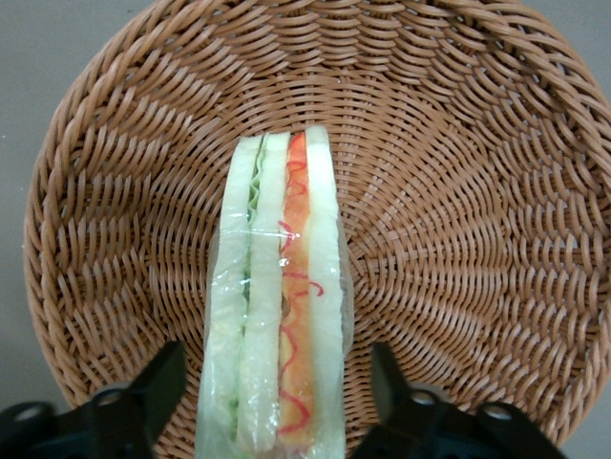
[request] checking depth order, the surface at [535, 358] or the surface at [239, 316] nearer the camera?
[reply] The surface at [239, 316].
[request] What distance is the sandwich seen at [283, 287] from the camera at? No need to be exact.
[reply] 14 centimeters.
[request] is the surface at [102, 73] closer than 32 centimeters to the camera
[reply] Yes.
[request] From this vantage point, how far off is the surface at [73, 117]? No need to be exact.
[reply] 16 centimeters.
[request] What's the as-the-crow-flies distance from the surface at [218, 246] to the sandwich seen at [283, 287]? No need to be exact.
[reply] 4 centimeters.
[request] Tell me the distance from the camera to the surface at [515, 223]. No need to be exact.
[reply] 21 centimeters.
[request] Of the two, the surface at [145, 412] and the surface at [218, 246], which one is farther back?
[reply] The surface at [218, 246].
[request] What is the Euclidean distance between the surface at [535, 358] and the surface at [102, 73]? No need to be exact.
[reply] 26 centimeters.
